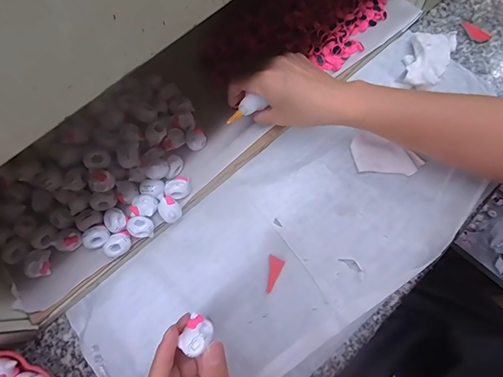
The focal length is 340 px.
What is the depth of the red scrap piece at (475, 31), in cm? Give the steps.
Endpoints: (460, 24), (488, 41)
True size ≈ 4.1 cm
Size in the image = √((488 - 460)² + (41 - 24)²) = 33 px
Depth = focal length · true size / size in the image = 340 · 4.1 / 33 = 42.2 cm
